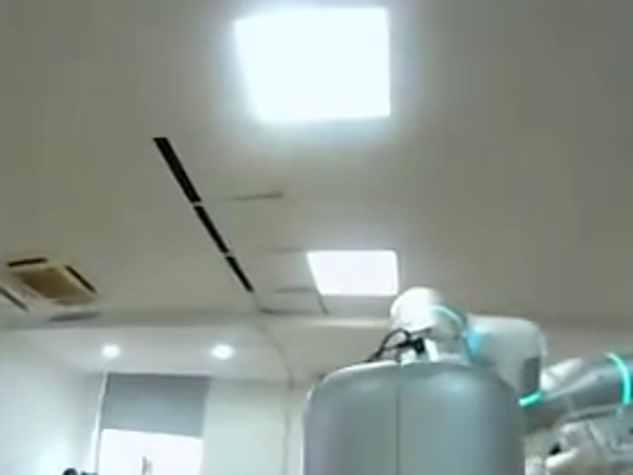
In three-dimensional space, how far apart are point <319, 235> and point <150, 453>? A rough figure will do. Spell it out. Answer: Three hundred thirty-four centimetres
Which of these two is further from the camera: point <24, 189>, point <420, 83>? Answer: Point <24, 189>
Please determine whether point <349, 297> is closer to the camera than point <448, 230>. Answer: No
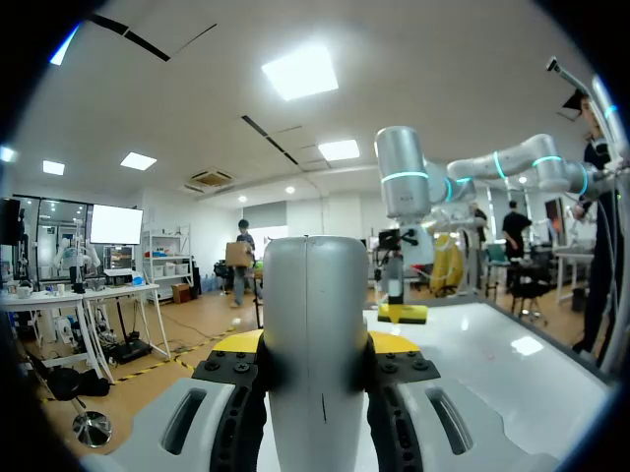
In three-dimensional space, how far apart are point <442, 294> and the probe @ <316, 324>? A rough figure will do. Spell it out. Answer: Three hundred eighty-eight centimetres
Which of these two is further from the camera: the probe @ <316, 324>, point <370, 324>? Answer: Point <370, 324>
Please determine whether point <308, 187> is closer to the camera than point <400, 341>. Answer: No
